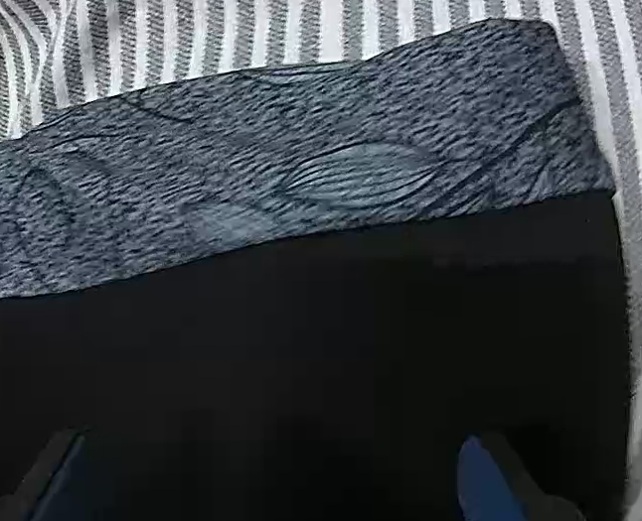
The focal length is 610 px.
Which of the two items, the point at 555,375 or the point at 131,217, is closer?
the point at 555,375

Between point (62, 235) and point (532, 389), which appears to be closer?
point (532, 389)

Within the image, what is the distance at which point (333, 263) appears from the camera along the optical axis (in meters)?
0.164

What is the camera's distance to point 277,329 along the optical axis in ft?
0.537

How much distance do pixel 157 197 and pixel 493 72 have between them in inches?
4.20

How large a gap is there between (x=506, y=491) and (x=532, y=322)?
0.066 metres

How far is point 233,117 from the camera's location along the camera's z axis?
18.4 cm

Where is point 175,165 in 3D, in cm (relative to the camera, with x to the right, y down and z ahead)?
(-4.5, -3.0, 18.5)

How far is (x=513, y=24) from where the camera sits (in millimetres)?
163

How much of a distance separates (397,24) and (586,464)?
15.9 centimetres

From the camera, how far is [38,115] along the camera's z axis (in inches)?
9.55

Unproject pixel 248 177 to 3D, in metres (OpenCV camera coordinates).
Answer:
(-0.021, -0.024, 0.176)

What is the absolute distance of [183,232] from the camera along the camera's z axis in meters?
0.180

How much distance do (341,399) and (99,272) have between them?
9.0cm

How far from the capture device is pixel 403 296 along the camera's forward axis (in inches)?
6.24

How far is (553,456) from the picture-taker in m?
0.143

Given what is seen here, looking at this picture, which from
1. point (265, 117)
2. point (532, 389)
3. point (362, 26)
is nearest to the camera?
point (532, 389)

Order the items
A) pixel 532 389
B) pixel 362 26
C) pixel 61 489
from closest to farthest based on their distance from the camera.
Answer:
pixel 61 489, pixel 532 389, pixel 362 26

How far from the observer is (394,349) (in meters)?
0.156

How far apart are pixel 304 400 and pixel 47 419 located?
3.62 inches

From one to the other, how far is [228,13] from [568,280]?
0.160 meters

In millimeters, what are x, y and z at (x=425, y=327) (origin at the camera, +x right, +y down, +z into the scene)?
(27, 17, 155)

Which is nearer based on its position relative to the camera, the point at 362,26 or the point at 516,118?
the point at 516,118
